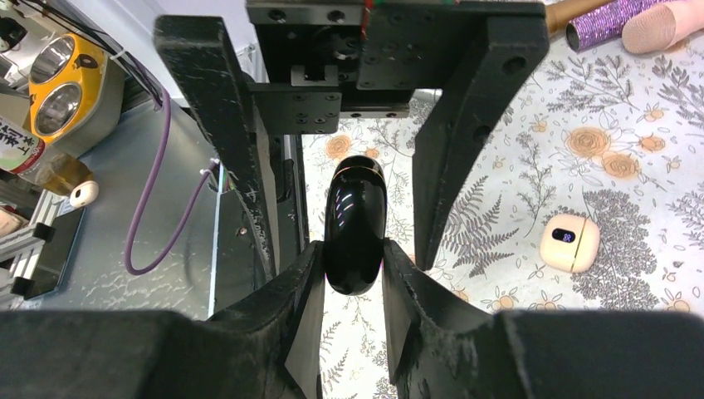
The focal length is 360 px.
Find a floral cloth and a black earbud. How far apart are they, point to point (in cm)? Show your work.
Floral cloth: at (594, 147), depth ≈ 37.9 cm
Black earbud: at (355, 211), depth ≈ 12.7 cm
Gap across the image ≈ 26.2 cm
Depth gap = 37.9 - 12.7 = 25.2 cm
Straight-line distance = √(gap across the image² + depth gap²) = √(26.2² + 25.2²) = 36.4 cm
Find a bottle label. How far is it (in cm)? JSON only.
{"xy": [22, 147], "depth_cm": 59.1}
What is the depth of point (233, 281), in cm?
45.7
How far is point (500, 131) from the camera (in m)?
0.429
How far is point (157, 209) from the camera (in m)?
0.586
